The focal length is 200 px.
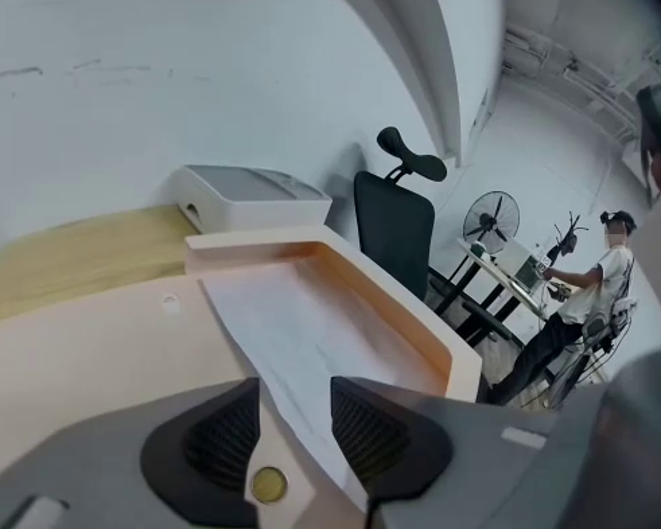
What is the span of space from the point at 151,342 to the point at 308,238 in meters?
0.245

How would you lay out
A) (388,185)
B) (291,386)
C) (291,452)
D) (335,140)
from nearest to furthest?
(291,452) → (291,386) → (335,140) → (388,185)

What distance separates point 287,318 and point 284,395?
3.69 inches

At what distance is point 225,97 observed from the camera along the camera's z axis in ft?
1.028

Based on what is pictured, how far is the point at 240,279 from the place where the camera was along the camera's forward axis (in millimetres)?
255

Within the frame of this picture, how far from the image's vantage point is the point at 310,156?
0.607 metres

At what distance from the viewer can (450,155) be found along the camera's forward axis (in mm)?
2254

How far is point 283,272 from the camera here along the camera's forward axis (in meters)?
0.300

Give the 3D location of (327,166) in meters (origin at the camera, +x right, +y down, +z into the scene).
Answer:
(-0.003, -0.354, 0.703)

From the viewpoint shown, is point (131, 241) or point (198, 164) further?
point (198, 164)

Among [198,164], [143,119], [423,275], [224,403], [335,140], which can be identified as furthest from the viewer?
[423,275]

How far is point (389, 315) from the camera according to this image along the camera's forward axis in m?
0.273

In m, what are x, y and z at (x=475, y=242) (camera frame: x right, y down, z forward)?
(1.126, -0.179, 1.447)

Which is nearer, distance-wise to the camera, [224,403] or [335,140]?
[224,403]

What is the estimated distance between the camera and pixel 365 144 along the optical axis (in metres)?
0.807

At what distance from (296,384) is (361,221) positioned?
0.599 metres

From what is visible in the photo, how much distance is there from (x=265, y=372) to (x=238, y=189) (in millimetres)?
282

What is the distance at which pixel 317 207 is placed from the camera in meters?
0.419

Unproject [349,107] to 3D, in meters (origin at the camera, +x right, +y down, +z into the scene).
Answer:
(0.078, -0.529, 0.604)

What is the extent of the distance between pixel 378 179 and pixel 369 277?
0.597 metres

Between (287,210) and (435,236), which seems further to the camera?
(435,236)

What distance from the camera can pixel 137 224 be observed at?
0.262 metres

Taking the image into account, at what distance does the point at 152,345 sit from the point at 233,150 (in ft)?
1.414
